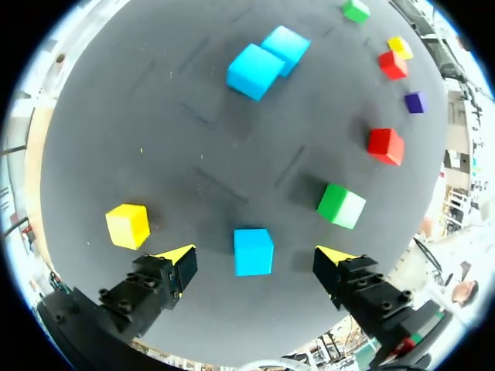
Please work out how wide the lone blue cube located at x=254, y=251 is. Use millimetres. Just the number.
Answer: 30
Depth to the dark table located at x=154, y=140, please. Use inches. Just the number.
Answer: 4
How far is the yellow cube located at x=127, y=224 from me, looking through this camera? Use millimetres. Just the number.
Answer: 99
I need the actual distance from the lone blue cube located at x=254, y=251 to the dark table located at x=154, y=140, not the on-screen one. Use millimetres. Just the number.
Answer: 122
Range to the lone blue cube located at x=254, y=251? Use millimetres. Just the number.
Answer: 117
